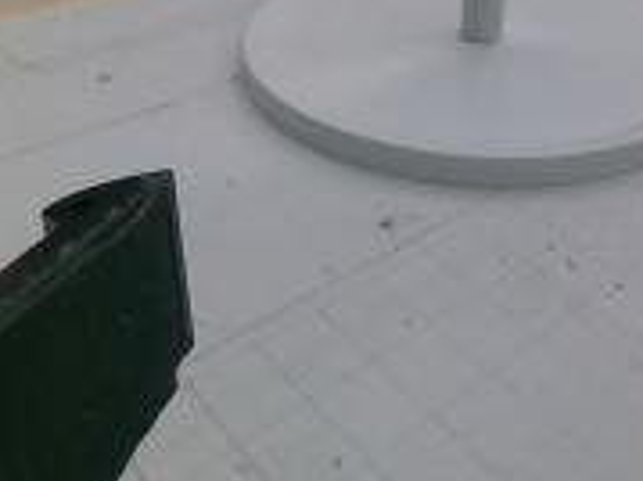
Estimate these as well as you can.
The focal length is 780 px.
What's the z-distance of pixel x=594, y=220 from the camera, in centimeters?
24.9 cm.
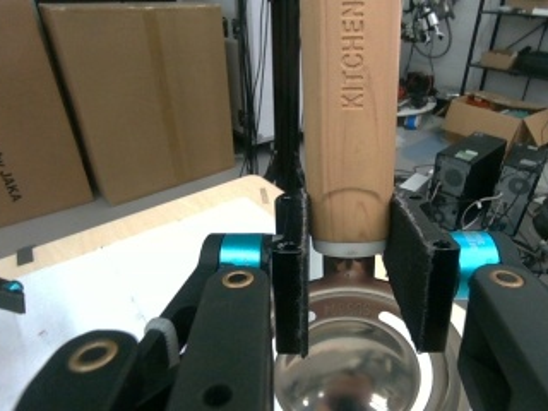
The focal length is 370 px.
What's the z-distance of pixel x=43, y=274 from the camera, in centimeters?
56.7 cm.
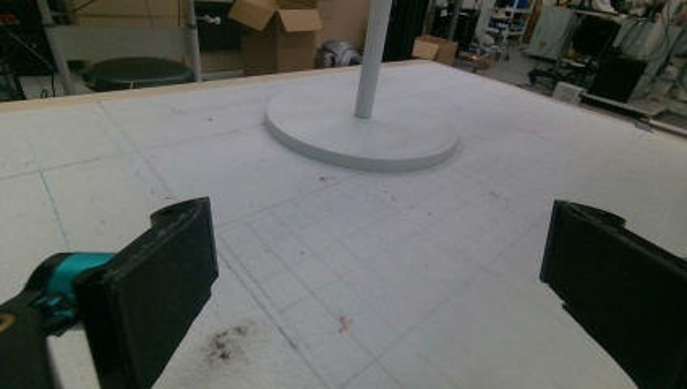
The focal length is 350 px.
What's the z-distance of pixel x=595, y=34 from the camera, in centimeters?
307.5 cm.
